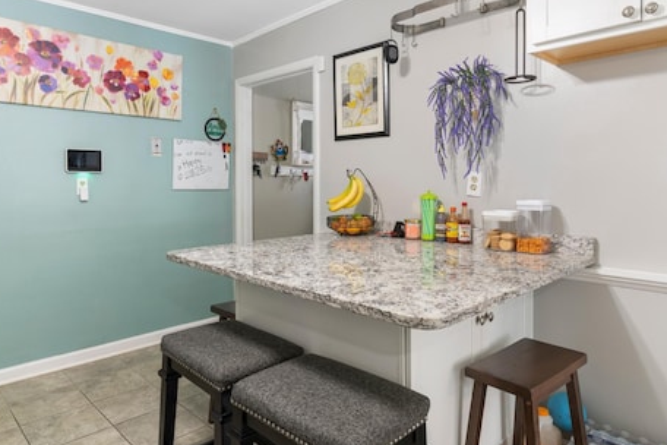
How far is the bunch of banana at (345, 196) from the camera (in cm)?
251.8
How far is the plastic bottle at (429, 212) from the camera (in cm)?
223.4
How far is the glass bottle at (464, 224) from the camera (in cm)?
209.2
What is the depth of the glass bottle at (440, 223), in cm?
220.1
